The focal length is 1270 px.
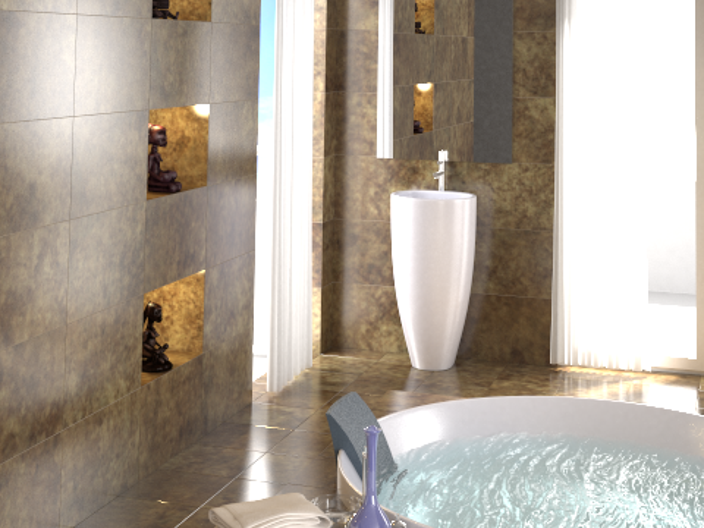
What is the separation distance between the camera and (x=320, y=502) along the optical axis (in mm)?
4534

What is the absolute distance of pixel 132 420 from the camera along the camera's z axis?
5.15 meters

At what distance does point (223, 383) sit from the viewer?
5.99 metres

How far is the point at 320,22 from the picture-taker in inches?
276

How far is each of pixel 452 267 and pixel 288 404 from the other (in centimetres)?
114

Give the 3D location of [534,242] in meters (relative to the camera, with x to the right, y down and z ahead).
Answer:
(0.99, -0.12, 7.04)

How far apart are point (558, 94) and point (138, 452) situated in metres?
2.98

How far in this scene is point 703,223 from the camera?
22.5 feet

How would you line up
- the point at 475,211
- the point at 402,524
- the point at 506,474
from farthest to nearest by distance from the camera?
the point at 475,211
the point at 506,474
the point at 402,524

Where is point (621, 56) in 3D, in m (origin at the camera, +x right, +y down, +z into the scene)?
(1.44, -1.09, 6.73)

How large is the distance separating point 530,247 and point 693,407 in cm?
119

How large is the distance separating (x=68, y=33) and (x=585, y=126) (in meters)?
3.33

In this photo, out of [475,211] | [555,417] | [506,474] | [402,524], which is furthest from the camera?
[475,211]

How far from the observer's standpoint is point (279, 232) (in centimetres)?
637

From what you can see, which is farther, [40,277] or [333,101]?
[333,101]

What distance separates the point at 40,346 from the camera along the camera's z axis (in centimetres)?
442

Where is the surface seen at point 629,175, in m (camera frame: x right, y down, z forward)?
(1.47, -0.47, 6.80)

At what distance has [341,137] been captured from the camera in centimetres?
728

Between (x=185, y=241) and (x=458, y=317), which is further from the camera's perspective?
(x=458, y=317)

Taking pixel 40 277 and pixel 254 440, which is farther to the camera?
pixel 254 440

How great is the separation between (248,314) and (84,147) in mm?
1839

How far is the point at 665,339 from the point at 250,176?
10.2 feet

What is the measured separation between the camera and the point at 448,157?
710cm
